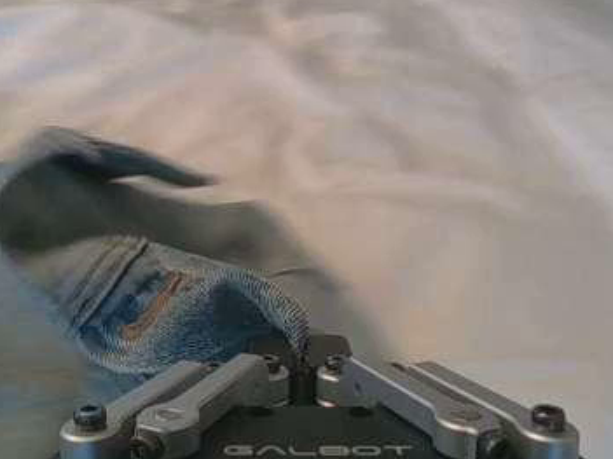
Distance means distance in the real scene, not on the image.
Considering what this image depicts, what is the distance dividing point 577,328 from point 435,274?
0.263 feet

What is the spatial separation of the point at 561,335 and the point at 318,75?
0.359 metres

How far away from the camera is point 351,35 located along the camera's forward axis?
30.23 inches

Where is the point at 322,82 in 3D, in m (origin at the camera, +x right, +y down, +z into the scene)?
(0.014, -0.137, 0.634)

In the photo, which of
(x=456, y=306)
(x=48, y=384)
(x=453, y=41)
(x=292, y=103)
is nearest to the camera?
(x=48, y=384)

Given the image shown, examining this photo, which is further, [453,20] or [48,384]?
[453,20]

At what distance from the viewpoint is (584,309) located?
0.397 metres

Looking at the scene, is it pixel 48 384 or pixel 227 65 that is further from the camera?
pixel 227 65

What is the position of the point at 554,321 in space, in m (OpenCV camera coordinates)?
(0.134, 0.050, 0.385)

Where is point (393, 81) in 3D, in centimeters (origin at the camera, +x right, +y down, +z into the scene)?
(8.3, -14.4, 65.9)

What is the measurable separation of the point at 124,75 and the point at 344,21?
0.310m

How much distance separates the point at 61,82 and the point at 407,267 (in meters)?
0.367

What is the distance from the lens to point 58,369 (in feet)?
1.027

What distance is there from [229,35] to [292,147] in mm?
204

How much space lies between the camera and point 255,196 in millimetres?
489

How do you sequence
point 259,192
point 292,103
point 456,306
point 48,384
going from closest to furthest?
point 48,384
point 456,306
point 259,192
point 292,103

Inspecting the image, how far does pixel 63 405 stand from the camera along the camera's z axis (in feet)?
0.972

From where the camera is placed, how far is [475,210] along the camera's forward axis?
470mm

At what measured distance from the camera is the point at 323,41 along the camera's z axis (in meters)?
0.760

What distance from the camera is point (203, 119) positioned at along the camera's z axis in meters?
0.570

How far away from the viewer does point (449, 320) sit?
0.376 m

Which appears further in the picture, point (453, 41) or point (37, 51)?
point (453, 41)

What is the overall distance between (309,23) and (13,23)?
34.4 centimetres
